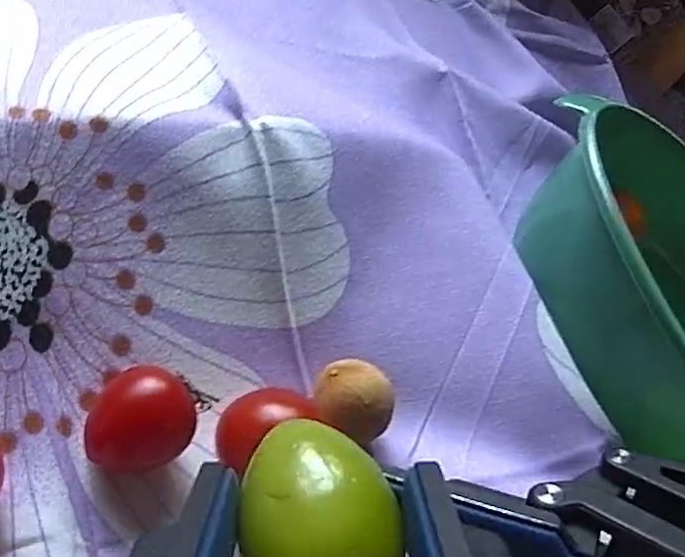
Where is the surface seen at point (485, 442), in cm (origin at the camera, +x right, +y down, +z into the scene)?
(4.9, 5.6, 20.0)

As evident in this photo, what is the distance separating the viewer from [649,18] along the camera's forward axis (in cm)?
55.0

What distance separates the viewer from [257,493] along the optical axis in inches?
4.32

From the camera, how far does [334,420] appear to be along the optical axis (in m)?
0.176

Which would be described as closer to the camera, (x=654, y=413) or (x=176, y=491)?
(x=176, y=491)

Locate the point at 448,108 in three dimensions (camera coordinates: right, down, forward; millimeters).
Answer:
(57, -92, 317)

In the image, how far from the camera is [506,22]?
45.9 cm

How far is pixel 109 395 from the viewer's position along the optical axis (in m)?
0.141

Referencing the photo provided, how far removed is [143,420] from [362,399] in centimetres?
6.6

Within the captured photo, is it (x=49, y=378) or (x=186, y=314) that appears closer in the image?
(x=49, y=378)

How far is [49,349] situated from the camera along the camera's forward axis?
151mm

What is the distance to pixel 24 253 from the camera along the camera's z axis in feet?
0.498

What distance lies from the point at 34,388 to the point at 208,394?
0.167ft

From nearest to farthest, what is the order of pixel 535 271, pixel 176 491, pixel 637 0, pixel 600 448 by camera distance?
pixel 176 491 → pixel 600 448 → pixel 535 271 → pixel 637 0

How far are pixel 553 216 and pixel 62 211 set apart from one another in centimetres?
18.8

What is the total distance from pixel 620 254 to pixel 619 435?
69 mm

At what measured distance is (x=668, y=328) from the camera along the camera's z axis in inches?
7.12

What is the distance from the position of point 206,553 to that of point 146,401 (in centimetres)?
6.0

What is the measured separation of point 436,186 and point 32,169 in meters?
0.150

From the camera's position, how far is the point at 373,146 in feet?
0.757

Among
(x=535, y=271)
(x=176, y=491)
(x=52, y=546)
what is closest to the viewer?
(x=52, y=546)

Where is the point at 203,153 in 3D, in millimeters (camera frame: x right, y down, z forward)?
(-43, -40, 187)

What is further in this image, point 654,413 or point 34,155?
point 654,413
